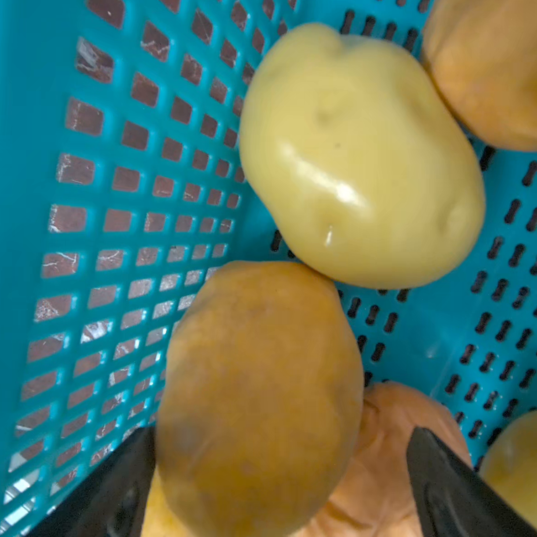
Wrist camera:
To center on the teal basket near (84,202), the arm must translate left.
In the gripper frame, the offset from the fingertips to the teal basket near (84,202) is 4.7 cm to the left, 6.8 cm up and 0.8 cm forward.
